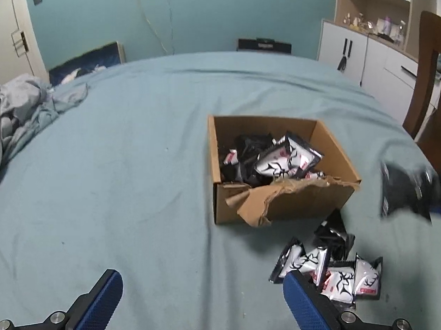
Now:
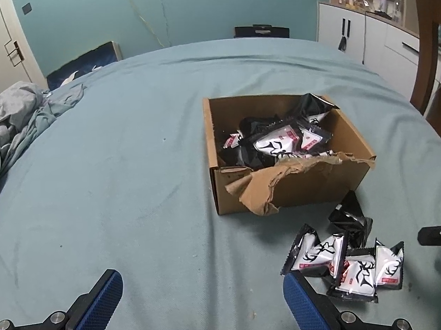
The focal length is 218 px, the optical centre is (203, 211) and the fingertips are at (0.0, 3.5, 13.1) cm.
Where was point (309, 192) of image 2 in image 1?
[298, 209]
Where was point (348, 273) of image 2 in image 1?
[329, 282]
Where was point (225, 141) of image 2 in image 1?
[226, 157]
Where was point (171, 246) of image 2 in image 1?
[170, 249]
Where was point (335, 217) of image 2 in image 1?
[320, 232]
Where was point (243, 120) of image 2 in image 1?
[239, 136]
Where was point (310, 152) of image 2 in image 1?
[302, 170]
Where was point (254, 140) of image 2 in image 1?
[256, 163]
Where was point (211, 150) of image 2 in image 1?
[215, 166]
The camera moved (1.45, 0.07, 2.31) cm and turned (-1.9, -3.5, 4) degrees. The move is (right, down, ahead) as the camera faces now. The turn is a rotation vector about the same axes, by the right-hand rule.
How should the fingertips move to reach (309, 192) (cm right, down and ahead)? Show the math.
Same point in image 1: (298, 209)
Lens distortion: too large to triangulate
Depth ≈ 21.1 cm
Right of the camera ≈ 11.2 cm
Down from the camera ≈ -2.0 cm
From the fingertips = (right, down, depth) − fingertips = (11.2, -2.0, 21.1) − (0.0, 3.5, 13.1) = (11.2, -5.5, 8.0) cm
If I closed now, would that point be between the fingertips? no
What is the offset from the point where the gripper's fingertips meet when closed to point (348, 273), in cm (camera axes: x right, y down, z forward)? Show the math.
Same point in image 1: (329, 282)
Lens distortion: too large to triangulate
Depth ≈ 16.0 cm
Right of the camera ≈ 13.1 cm
Down from the camera ≈ 5.6 cm
From the fingertips = (right, down, depth) − fingertips = (13.1, 5.6, 16.0) − (0.0, 3.5, 13.1) = (13.1, 2.1, 2.9) cm
If I closed now, would that point be between the fingertips? no
